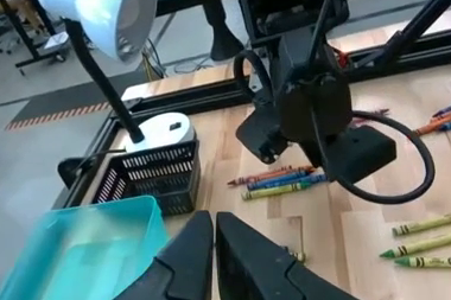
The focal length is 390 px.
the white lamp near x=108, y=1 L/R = left
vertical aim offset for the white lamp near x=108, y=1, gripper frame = 79 mm up
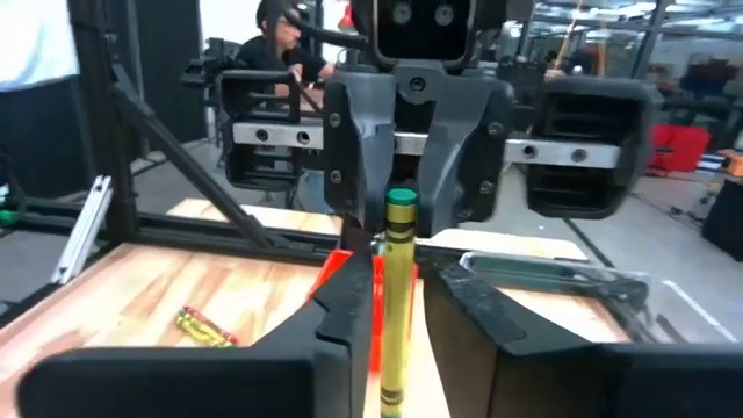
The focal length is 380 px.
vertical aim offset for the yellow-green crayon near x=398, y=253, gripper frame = 8 mm up
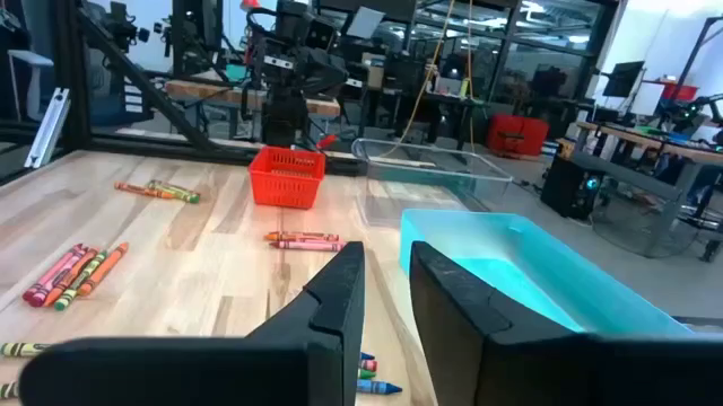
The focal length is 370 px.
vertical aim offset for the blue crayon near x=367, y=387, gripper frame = 166 mm down
